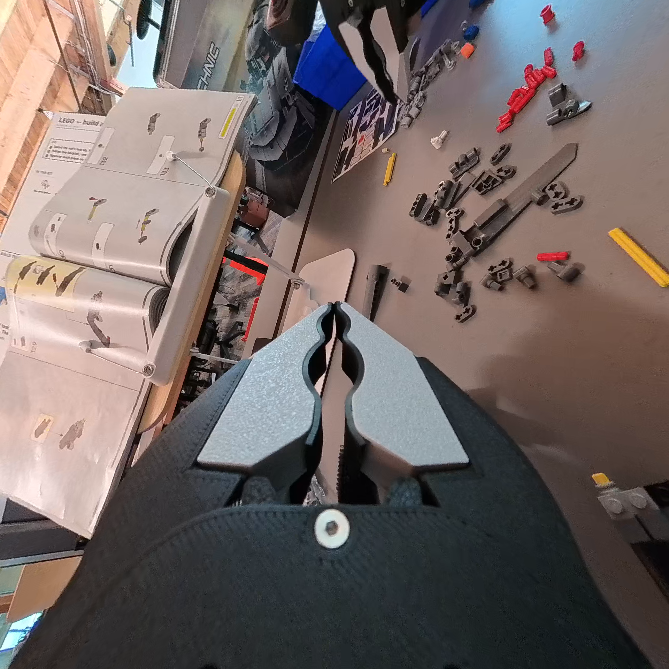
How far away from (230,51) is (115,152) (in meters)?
0.333

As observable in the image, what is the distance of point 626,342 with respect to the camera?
13.6 cm

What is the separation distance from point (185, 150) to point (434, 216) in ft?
0.951

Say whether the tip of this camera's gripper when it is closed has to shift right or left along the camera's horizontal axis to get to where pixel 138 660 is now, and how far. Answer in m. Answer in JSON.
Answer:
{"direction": "left", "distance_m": 0.026}

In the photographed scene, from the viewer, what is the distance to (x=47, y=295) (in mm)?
293

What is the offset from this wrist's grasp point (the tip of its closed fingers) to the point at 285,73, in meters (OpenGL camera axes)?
(-0.096, 0.494, -0.397)

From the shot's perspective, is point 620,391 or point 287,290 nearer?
point 620,391

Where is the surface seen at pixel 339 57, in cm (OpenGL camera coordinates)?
(0.8, 45.9, -46.5)

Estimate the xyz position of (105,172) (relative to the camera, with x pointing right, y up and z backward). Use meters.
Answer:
(-0.272, 0.192, -0.333)

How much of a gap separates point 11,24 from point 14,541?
636.1 cm

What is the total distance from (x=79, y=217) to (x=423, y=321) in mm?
379

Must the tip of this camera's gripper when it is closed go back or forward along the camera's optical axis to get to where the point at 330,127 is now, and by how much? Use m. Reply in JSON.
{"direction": "forward", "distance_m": 0.443}

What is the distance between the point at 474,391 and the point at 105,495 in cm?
34.3

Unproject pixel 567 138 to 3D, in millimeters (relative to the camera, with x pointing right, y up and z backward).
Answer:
(155, 131, -187)

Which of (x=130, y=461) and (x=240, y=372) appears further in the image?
(x=130, y=461)

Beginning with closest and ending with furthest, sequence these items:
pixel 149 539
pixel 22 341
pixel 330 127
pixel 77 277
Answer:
pixel 149 539 < pixel 77 277 < pixel 22 341 < pixel 330 127

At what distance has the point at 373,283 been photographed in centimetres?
29.6

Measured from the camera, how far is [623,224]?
5.91 inches

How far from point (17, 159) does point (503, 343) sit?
24.465 ft

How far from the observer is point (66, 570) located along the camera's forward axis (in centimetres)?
144.1

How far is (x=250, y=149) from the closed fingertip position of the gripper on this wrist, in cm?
55.3

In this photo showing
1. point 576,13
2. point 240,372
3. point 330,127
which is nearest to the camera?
point 240,372

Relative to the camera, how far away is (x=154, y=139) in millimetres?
334

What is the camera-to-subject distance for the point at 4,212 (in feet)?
13.919

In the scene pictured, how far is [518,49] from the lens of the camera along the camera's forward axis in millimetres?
242

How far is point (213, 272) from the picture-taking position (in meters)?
0.305

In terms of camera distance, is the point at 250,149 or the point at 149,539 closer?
the point at 149,539
